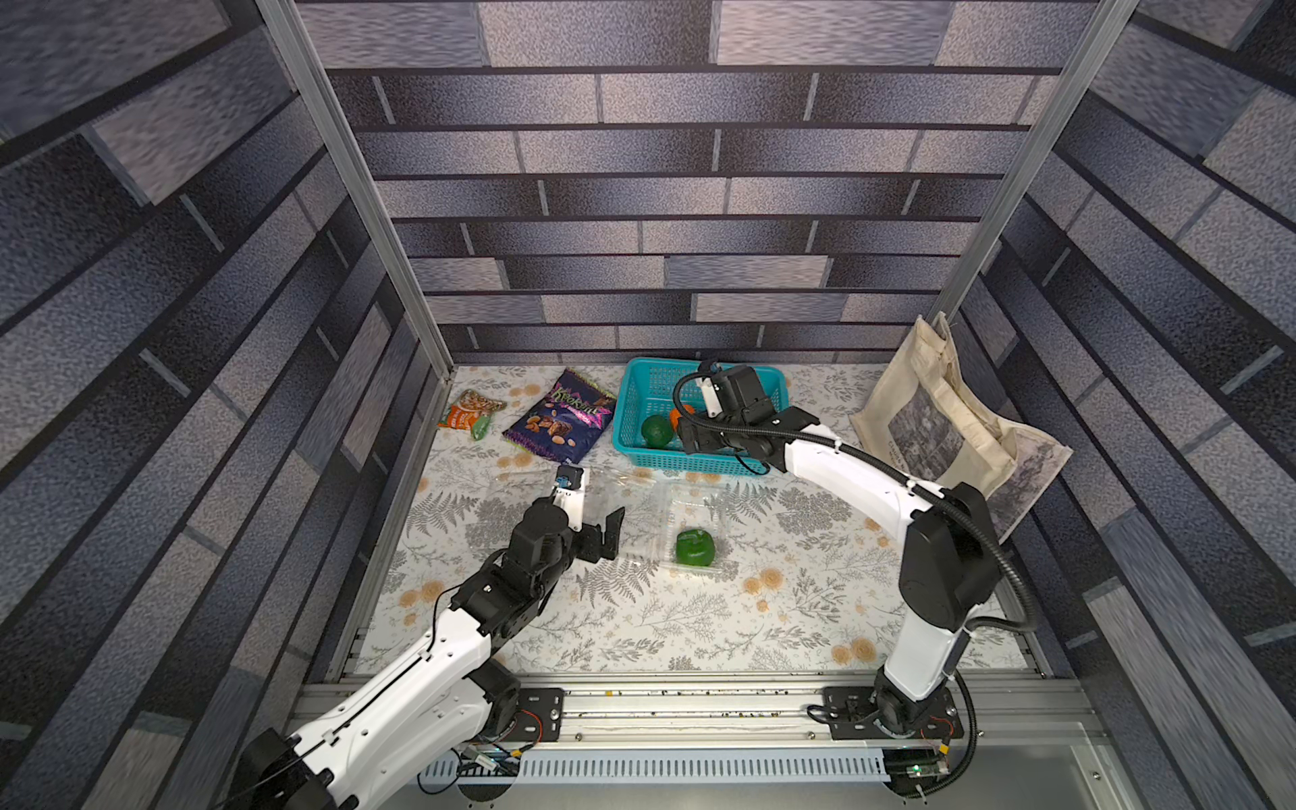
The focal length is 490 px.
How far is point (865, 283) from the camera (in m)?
1.099
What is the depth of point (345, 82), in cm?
78.7
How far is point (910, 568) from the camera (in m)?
0.501
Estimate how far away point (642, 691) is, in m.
0.793
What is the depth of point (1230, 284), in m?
0.569
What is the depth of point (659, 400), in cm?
115.3
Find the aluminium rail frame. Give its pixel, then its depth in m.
(686, 742), 0.748 m
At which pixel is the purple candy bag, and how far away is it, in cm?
(565, 422), 105.5 cm
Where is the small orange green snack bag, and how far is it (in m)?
(472, 412), 1.091 m
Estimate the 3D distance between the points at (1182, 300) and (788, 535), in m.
0.652
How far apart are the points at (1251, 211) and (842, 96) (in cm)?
54.0
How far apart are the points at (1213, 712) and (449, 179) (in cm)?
136.8
